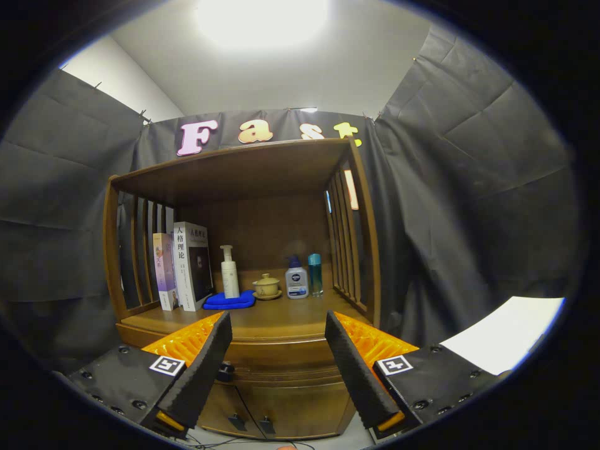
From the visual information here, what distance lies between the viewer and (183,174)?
39.4 cm

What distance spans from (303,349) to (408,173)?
4.002 ft

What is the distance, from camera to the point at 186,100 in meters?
2.363

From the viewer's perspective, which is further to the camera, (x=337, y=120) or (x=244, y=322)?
(x=337, y=120)

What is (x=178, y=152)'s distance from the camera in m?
1.189

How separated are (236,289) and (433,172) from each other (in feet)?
3.555

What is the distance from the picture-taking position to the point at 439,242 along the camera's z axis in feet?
2.615

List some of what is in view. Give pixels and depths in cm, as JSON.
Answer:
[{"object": "counter", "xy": [284, 322], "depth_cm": 37.6}, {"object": "wooden cabinet", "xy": [253, 350], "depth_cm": 27.1}, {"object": "dark knob", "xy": [225, 371], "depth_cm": 25.3}, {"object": "blue cloth", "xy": [224, 303], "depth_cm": 47.1}, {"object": "lidded cup", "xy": [267, 286], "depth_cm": 54.6}, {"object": "pump bottle", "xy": [230, 273], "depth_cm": 54.1}]

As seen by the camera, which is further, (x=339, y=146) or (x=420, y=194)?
(x=420, y=194)

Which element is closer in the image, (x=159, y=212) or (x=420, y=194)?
(x=159, y=212)

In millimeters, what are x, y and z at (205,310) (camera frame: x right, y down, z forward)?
(-239, 253, 444)

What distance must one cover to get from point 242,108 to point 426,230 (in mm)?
3339

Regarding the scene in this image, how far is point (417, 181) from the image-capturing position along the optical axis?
1027mm

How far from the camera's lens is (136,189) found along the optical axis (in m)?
0.403

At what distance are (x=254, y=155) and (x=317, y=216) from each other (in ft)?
1.189

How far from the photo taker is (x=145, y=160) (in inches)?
40.04

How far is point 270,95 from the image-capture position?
254.6 cm

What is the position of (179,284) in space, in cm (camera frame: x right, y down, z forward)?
(-30.7, 17.2, 43.8)
